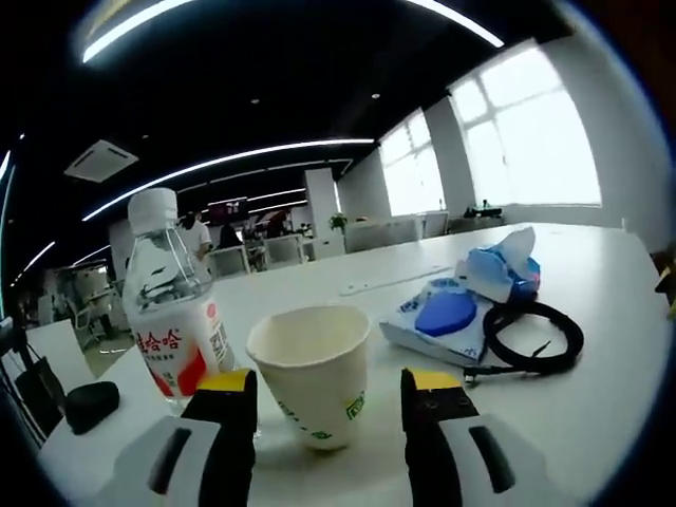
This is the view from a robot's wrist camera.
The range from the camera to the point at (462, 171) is 2.203 m.
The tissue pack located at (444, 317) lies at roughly 0.245 m from the camera.
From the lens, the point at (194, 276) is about 0.105 m away.
